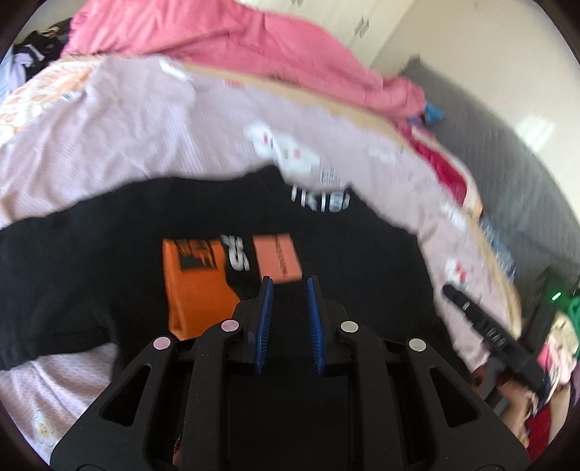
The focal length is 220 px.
From the lens, the spot at (190, 369) is about 6 centimetres away.
From the lens, the spot at (218, 381) is about 5 centimetres away.
From the lens, the spot at (293, 374) is about 15 centimetres away.
From the lens, the spot at (322, 191) is about 31 centimetres away.
From the lens, the spot at (419, 258) is about 31 centimetres away.
From the lens, the spot at (373, 80) is about 86 centimetres away.
The range from the camera to the spot at (238, 87) is 45 centimetres.
Taking depth into account, the spot at (293, 374) and the spot at (373, 80) are 118 centimetres apart.
